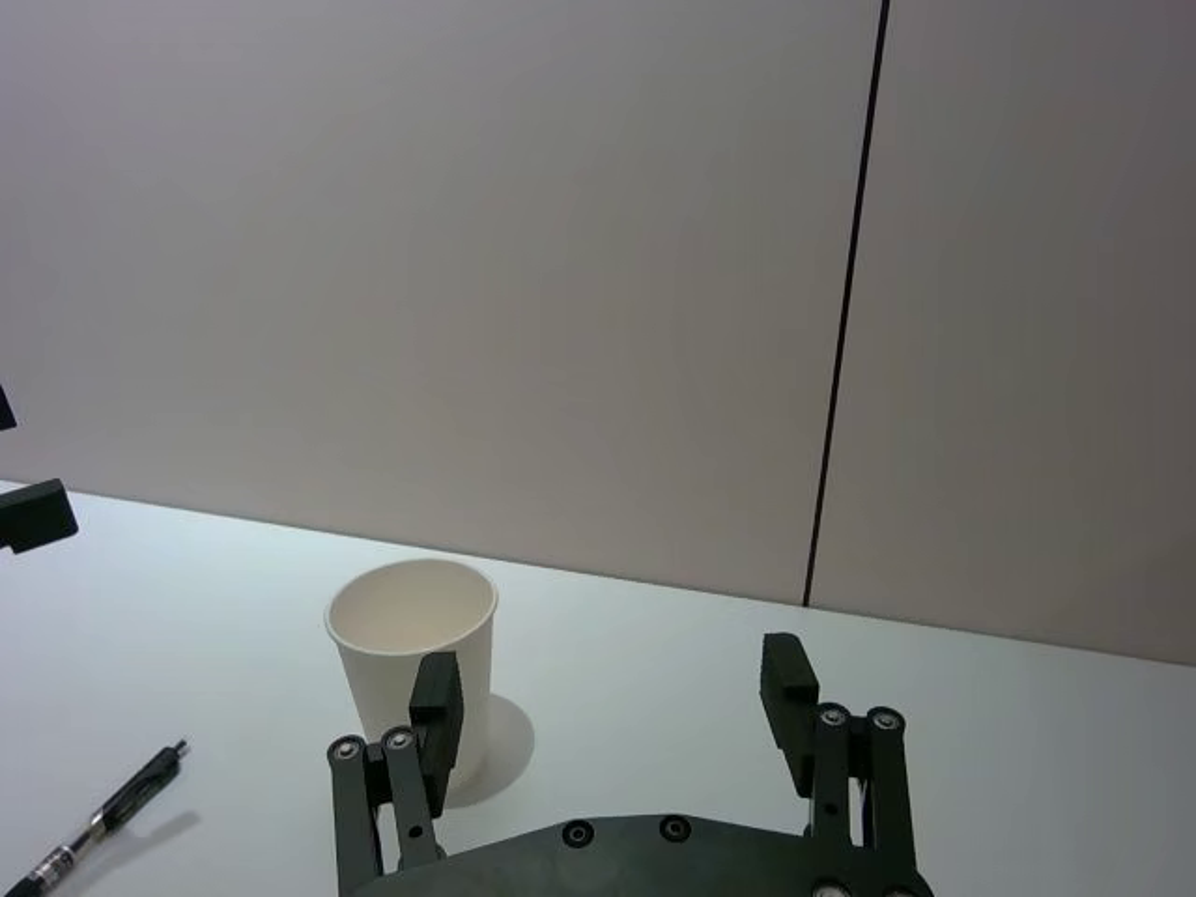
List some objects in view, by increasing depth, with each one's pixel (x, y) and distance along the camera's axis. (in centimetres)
1. black pen: [154, 776]; 41.9 cm
2. white paper cup: [382, 625]; 42.1 cm

